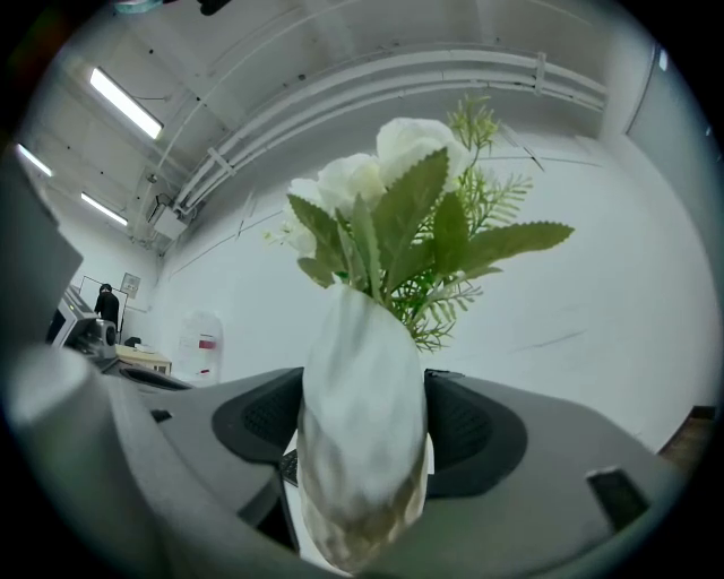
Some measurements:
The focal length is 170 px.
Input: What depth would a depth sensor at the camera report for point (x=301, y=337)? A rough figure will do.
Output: 3 feet
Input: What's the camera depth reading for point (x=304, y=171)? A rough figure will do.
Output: 5 feet
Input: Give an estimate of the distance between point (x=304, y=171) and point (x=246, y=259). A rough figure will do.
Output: 4 feet
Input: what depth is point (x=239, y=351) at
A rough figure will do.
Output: 4 feet
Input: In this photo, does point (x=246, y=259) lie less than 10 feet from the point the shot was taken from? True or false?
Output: true
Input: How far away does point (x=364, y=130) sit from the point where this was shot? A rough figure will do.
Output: 5 feet
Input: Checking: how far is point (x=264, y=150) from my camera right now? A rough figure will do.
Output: 4 feet
